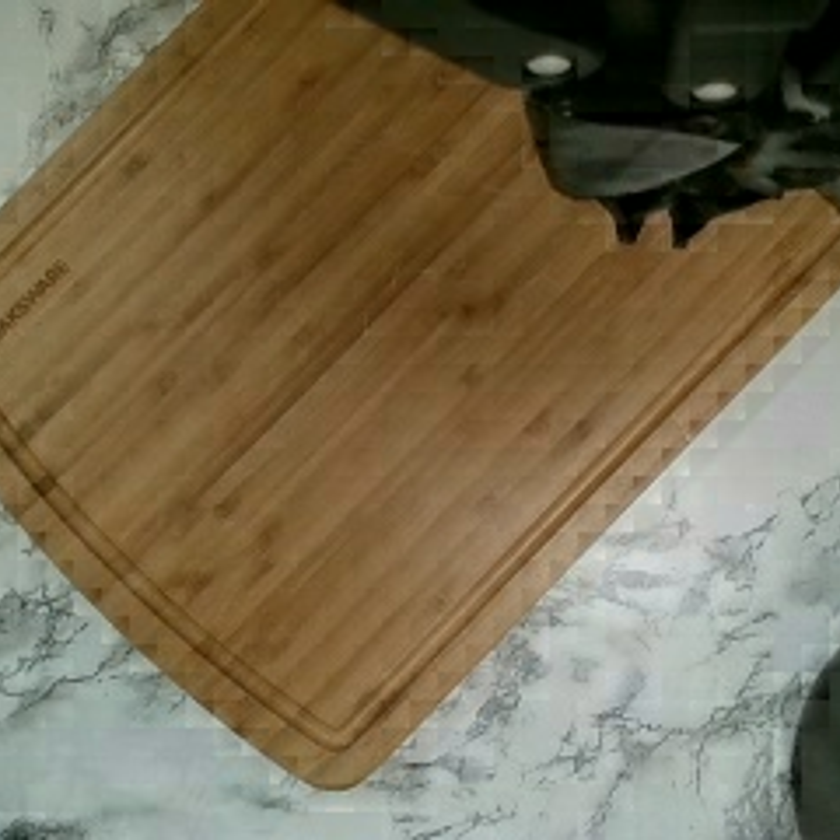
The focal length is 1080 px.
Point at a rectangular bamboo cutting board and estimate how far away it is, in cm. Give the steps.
Pixel: (376, 383)
Endpoints: (126, 83), (596, 534)
Size in the image = sqrt((596 - 126)**2 + (534 - 83)**2) = 651 px
Real size ~ 29.2 cm
Depth = focal length * real size / size in the image = 1080 * 29.2 / 651 = 48.4 cm
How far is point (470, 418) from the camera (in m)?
0.467
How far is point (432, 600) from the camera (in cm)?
46.3
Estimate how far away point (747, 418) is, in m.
0.477
